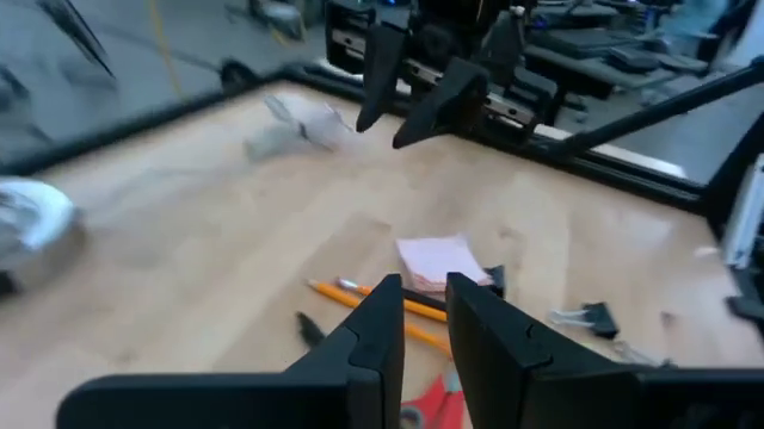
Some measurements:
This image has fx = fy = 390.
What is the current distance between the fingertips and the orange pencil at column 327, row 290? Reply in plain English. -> Around 23.5 cm, I'd say.
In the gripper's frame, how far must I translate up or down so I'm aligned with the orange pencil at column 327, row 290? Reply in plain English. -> Move 11.6 cm down.
